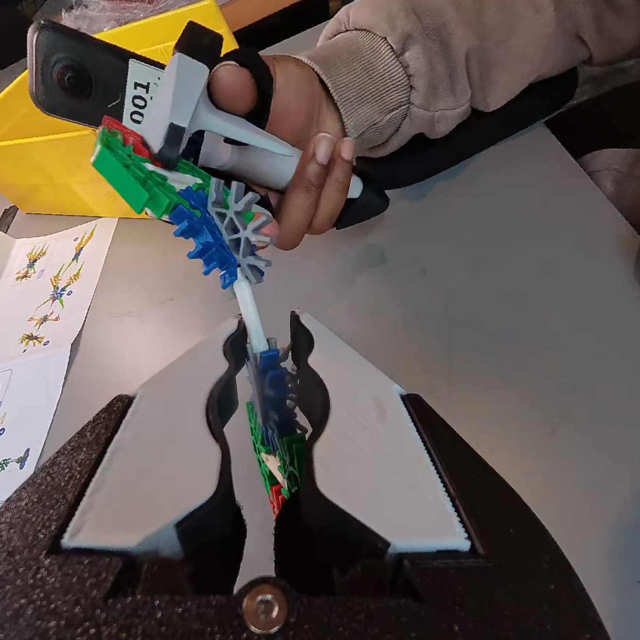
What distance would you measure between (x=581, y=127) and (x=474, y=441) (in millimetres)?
269

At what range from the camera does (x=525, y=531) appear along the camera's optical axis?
2.66 inches

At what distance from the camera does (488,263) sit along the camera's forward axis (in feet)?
0.877

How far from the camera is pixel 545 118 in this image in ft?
1.109

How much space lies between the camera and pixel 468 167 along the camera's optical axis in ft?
1.069

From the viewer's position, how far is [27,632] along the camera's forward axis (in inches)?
1.74

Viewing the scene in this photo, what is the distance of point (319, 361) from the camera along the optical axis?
0.107 meters

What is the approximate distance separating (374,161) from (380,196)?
0.276 ft

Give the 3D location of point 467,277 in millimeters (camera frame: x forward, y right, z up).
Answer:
(265, 90, 24)

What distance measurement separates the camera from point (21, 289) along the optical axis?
396 millimetres

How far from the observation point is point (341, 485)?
0.072 m

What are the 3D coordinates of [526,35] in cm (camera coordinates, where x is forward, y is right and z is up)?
(29.8, 13.1, 18.3)

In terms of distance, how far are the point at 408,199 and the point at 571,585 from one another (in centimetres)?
29.4

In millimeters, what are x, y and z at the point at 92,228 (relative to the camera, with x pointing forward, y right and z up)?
(430, -260, 102)

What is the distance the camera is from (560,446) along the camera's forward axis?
0.636ft
